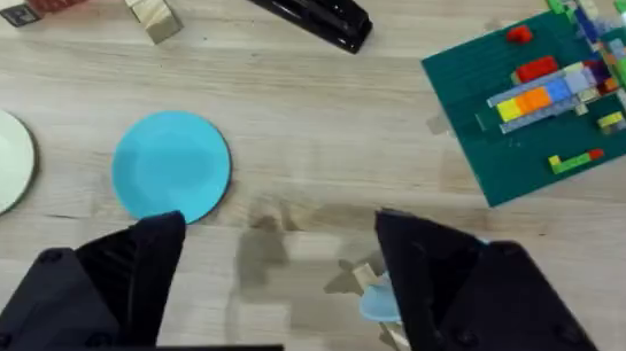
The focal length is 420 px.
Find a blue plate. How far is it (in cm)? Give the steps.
Position in the image: (171, 164)
Edges: (113, 160), (231, 171)
Size in the image = √((231 - 113)² + (171 - 160)²) = 119 px
Actual size ≈ 11.6 cm
Distance = focal length × actual size / size in the image = 420 × 11.6 / 119 = 40.9 cm
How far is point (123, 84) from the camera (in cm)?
42.9
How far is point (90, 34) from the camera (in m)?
0.439
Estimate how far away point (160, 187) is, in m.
0.406
